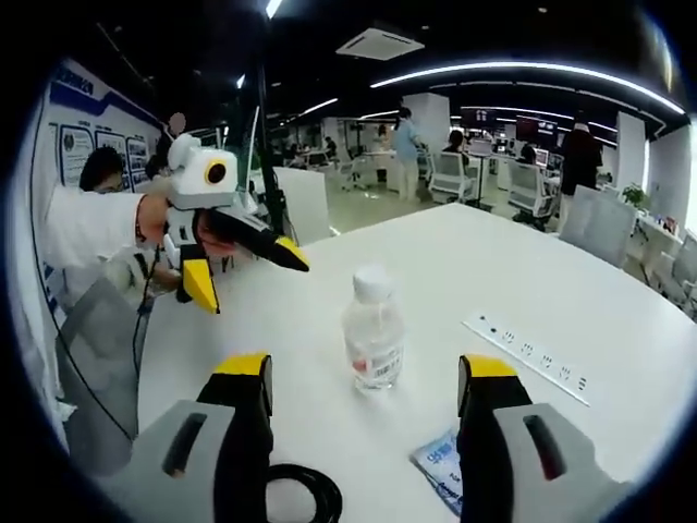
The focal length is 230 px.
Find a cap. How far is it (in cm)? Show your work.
Pixel: (374, 286)
Opposite edges: (354, 286), (392, 281)
Span in the image = sqrt((392 - 354)^2 + (286 - 281)^2) = 38 px
Real span ≈ 3.0 cm
Distance = focal length * real span / span in the image = 230 * 3.0 / 38 = 18.2 cm
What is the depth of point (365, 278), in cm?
18.0
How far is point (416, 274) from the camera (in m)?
0.49
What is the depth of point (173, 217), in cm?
16.8
